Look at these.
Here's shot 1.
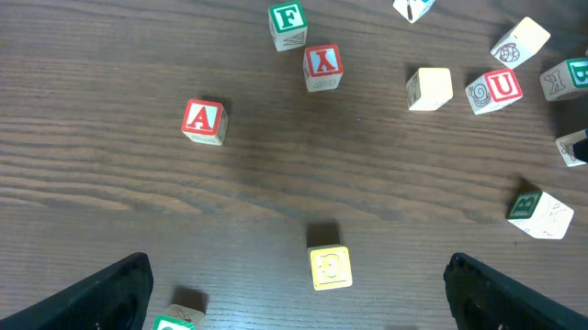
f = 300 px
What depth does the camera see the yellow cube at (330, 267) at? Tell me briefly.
Its depth is about 23.1 centimeters.
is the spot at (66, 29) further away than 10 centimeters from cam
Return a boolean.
True
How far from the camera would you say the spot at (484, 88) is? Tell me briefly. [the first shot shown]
Maybe 27.5 centimeters.
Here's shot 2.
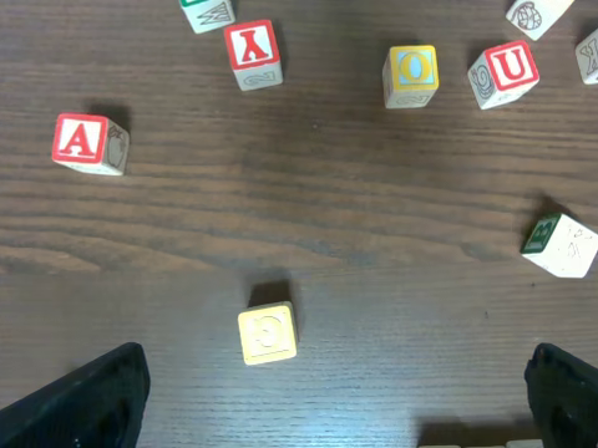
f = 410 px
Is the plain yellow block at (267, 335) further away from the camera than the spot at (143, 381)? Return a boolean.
True
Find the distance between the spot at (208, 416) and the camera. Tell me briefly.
Depth: 26.3 centimeters.
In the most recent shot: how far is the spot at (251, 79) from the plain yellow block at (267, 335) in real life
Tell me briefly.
About 16.4 centimeters apart.
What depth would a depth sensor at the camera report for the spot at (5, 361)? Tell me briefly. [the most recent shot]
That's 27.2 centimeters.
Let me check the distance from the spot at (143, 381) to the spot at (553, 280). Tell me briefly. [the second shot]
Roughly 26.7 centimeters.
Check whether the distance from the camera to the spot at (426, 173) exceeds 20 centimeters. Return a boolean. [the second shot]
True
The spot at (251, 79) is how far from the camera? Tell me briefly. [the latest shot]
26.9 centimeters from the camera.
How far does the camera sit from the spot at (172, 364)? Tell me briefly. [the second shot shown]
I'd say 26.8 centimeters.
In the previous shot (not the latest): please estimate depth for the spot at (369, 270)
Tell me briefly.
26.1 centimeters, roughly.
